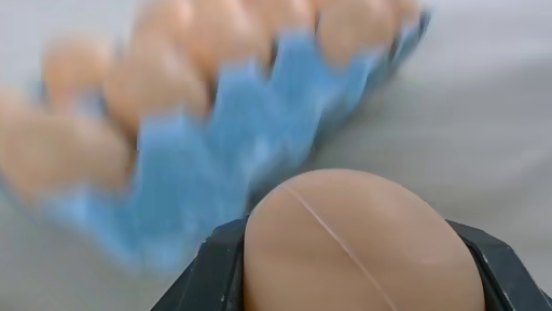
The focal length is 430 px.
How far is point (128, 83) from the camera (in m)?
0.18
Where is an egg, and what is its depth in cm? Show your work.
Position in the image: (363, 285)
Edge pixels: (245, 299), (483, 299)
Span in pixels = 483 - 245 = 238 px
Actual span ≈ 3.9 cm
Distance = focal length · actual span / span in pixels = 430 · 3.9 / 238 = 7.0 cm
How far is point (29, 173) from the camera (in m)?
0.15
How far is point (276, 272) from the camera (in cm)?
7.0
